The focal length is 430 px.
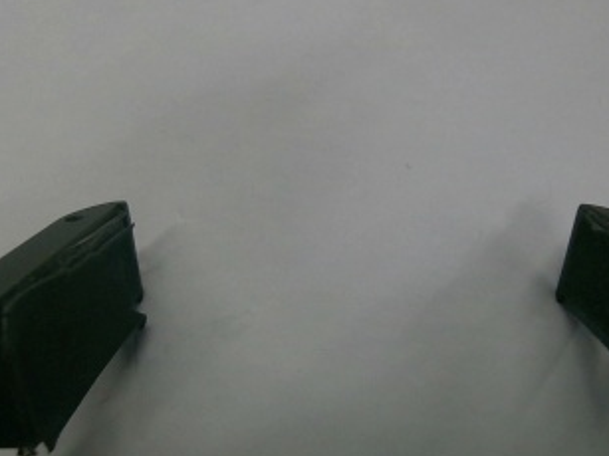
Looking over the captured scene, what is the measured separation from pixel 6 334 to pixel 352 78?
11.3cm

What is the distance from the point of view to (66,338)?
0.227 feet

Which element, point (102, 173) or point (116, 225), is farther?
point (102, 173)

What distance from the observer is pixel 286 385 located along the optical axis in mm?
103

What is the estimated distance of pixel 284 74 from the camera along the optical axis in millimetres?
136

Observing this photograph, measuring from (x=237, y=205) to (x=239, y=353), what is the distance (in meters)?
0.04

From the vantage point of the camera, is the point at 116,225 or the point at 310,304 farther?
the point at 310,304

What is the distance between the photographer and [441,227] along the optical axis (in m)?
0.12

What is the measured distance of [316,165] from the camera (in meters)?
0.12

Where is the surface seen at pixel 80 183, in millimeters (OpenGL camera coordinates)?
(-64, 13, -124)

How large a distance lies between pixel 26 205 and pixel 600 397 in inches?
6.13

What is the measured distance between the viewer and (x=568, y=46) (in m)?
0.14

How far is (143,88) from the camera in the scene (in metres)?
0.13

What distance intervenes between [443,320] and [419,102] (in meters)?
0.07

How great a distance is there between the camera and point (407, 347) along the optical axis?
0.346 feet

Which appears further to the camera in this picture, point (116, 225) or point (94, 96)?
point (94, 96)

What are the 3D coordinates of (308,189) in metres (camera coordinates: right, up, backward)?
(0.001, 0.011, -0.121)

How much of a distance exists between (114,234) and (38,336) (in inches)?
0.83

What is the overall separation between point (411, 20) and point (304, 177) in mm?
70

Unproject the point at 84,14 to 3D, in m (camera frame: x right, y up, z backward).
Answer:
(-0.073, 0.071, -0.145)

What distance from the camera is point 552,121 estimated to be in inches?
5.08
